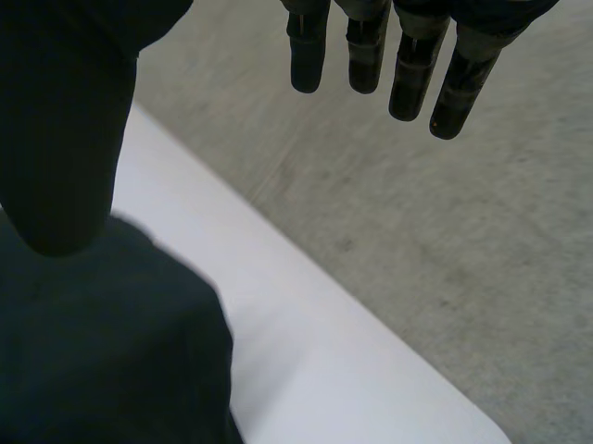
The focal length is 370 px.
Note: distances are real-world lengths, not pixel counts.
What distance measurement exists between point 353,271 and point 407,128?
0.281 metres

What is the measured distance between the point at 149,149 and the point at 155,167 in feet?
0.229

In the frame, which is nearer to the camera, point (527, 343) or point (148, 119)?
point (527, 343)

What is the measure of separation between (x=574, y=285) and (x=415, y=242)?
9.66 inches

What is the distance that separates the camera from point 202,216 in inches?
24.00

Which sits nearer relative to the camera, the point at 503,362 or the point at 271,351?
the point at 271,351

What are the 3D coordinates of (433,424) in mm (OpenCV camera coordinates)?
(205, 301, 529)

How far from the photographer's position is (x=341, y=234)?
2.305 ft

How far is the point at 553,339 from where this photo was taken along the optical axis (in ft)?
1.929

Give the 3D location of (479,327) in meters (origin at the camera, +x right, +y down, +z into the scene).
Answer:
(0.324, 0.190, 0.630)

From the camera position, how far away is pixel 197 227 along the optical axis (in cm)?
57.4

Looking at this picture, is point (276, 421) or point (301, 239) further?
point (301, 239)

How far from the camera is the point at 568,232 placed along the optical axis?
55.9cm

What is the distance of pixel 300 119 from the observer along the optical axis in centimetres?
70.2

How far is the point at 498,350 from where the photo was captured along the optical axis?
623mm

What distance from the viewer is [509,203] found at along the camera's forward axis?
1.920ft

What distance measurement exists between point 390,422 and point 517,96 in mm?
514
